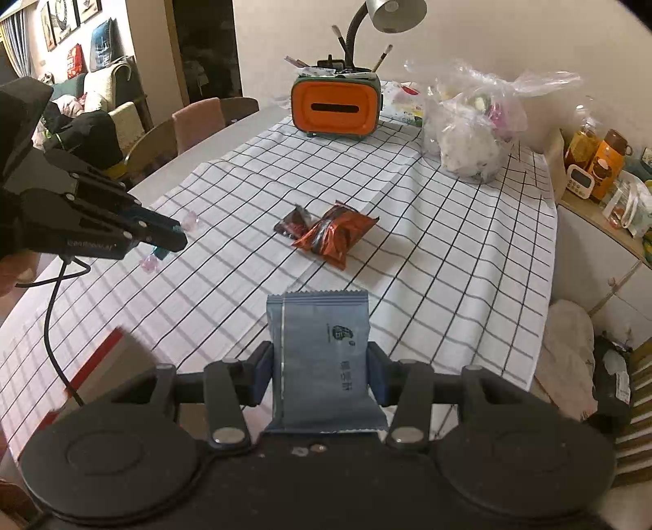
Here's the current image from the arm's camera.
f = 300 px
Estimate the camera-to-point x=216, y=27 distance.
222.0 cm

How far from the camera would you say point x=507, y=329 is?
34.7 cm

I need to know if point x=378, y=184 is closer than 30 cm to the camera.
No

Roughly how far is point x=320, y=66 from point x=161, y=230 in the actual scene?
58.8 cm

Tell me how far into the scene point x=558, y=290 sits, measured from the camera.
62.4 cm

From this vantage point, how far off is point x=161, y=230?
20.8 cm

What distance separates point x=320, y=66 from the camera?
57.1 cm

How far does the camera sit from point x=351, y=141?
62.8 cm

